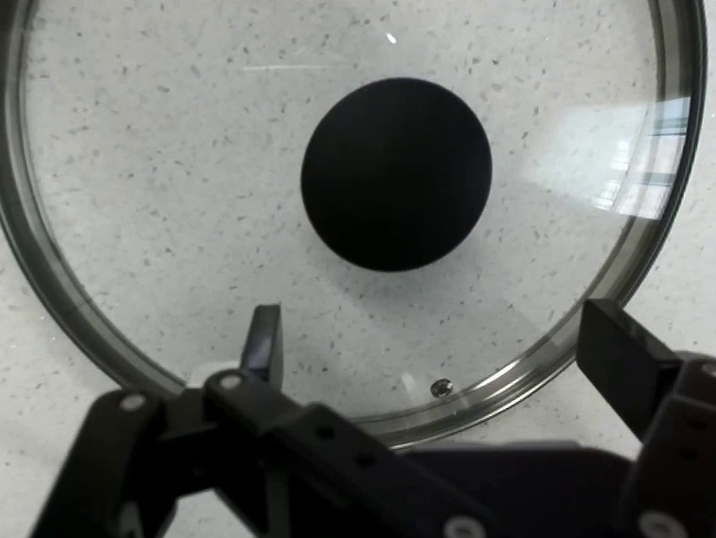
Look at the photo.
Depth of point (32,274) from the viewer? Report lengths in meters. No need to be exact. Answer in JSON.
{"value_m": 0.21}
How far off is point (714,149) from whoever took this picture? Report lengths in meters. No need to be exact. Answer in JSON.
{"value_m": 0.26}
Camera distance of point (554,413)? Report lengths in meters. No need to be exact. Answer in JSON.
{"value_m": 0.29}
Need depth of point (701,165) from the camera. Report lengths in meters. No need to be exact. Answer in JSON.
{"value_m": 0.26}
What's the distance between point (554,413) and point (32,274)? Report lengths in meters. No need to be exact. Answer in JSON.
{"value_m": 0.25}
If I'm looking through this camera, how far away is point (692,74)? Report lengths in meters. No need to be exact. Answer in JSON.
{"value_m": 0.24}
